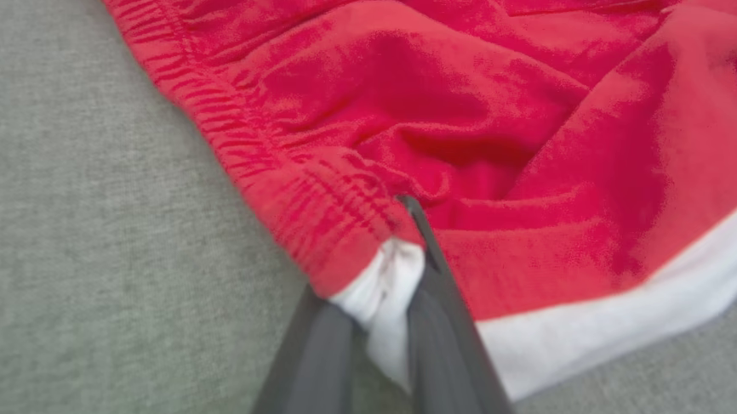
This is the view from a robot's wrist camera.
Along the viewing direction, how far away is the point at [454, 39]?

12.3 centimeters

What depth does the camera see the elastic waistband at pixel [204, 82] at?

12.6 centimeters

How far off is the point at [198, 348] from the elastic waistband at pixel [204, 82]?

7.6 centimeters

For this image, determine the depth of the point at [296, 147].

11.6 centimeters

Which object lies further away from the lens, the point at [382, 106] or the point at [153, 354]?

The point at [382, 106]

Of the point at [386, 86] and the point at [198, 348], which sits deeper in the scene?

The point at [386, 86]

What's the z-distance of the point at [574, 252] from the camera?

10.2 centimeters

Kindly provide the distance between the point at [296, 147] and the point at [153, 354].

6.0 centimeters

